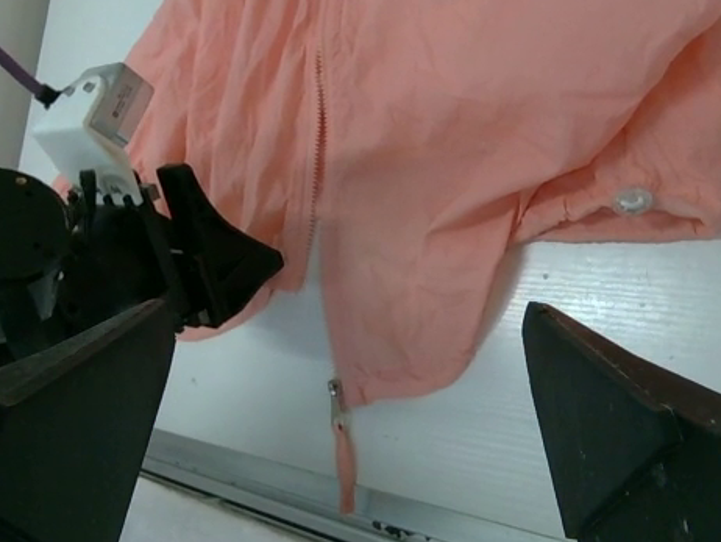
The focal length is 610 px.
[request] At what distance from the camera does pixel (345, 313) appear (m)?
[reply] 0.417 meters.
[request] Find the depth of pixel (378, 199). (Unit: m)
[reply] 0.409 meters.
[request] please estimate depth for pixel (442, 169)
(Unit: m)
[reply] 0.376 meters.
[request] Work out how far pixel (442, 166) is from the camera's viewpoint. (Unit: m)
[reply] 0.377 meters.
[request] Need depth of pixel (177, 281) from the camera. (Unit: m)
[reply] 0.334 meters.
